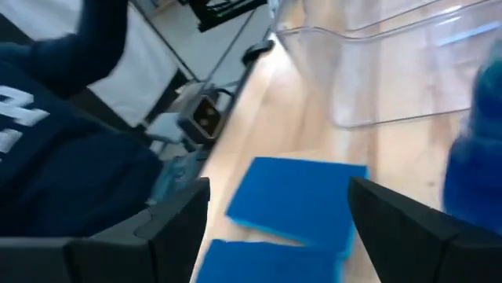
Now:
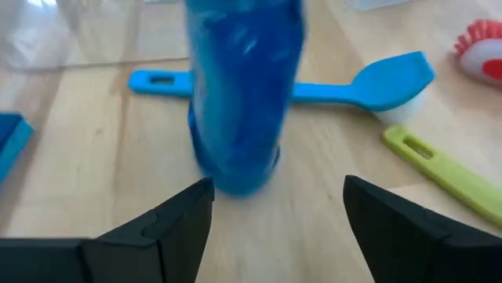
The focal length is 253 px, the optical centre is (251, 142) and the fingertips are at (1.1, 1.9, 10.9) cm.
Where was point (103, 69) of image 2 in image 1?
[417, 121]
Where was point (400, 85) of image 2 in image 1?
out of view
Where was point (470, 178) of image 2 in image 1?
out of view
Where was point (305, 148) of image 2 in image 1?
out of view
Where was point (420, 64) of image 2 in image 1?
out of view
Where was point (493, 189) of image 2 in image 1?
out of view
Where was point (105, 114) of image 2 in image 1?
[432, 166]
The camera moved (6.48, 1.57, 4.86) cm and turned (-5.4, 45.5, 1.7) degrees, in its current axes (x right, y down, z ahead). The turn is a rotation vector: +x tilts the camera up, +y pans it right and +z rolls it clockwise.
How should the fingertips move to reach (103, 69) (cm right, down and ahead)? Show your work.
Match in image 1: (417, 121)
Lens distortion: small
With the camera's turn undone = (417, 121) rotated by (5.4, -45.5, -1.7) degrees = (196, 99)
Shift in x = 196 - 103 = 93 px
Pixels from centre = 196 - 251 = -55 px
Depth = (focal length * move right - pixels from centre * move ahead) / shift = (253 * 6.48 - (-55) * 4.86) / 93 = (1639.44 - (-267.3)) / 93 = 1906.74 / 93 = 20.5 cm
Right of the camera = (x - centre x) * depth / focal length = (103 - 251) * 20.5 / 253 = -12.0 cm
Down from the camera = (y - centre y) * depth / focal length = (69 - 142) * 20.5 / 253 = -5.9 cm
Offset = (right, down, depth) - fingertips = (-12.0, -5.9, 20.5) - (1.1, 1.9, 10.9) = (-13.1, -7.8, 9.6) cm
If I closed now, would that point be between the fingertips? no
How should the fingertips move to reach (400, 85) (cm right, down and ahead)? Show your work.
Match in image 1: out of view, so can't triangulate
Depth by eye: about 16.7 cm
Right of the camera = (x - centre x) * depth / focal length = (400 - 251) * 16.7 / 253 = 9.8 cm
Down from the camera = (y - centre y) * depth / focal length = (85 - 142) * 16.7 / 253 = -3.8 cm
Offset = (right, down, depth) - fingertips = (9.8, -3.8, 16.7) - (1.1, 1.9, 10.9) = (8.7, -5.7, 5.8) cm
If I closed now, would that point be between the fingertips? no
